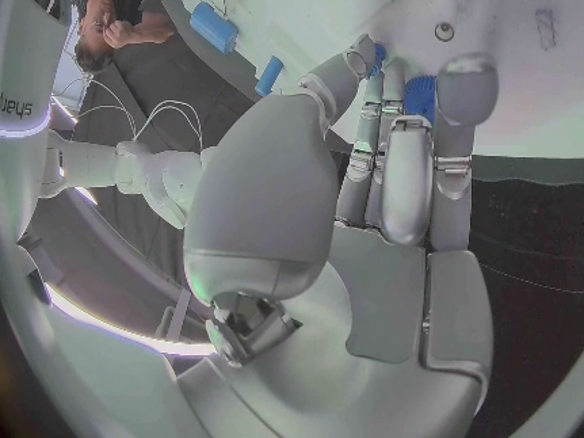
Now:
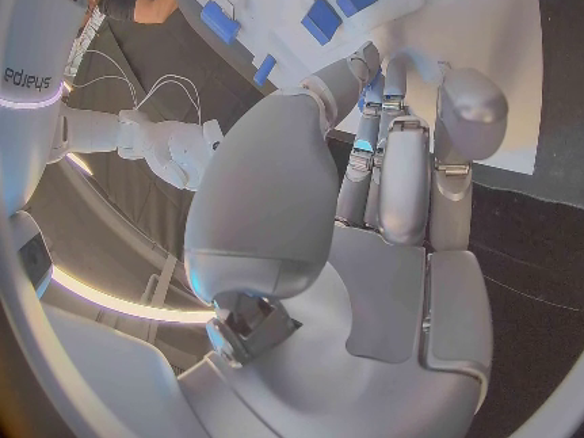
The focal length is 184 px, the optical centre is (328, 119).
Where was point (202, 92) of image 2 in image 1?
[208, 120]
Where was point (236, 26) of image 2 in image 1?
[232, 30]
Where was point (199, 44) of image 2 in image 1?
[203, 70]
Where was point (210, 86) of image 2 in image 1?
[216, 112]
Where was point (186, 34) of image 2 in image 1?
[189, 61]
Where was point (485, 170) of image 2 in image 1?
[554, 165]
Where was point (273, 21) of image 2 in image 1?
[275, 5]
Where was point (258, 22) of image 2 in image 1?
[257, 15]
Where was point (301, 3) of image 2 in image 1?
out of view
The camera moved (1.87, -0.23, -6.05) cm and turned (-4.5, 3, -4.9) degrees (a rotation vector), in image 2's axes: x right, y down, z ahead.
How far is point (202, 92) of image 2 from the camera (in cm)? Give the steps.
Same point in image 1: (208, 120)
Lens distortion: too large to triangulate
Depth ≈ 105.7 cm
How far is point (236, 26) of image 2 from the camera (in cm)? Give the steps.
Same point in image 1: (232, 30)
Lens distortion: too large to triangulate
Depth ≈ 25.2 cm
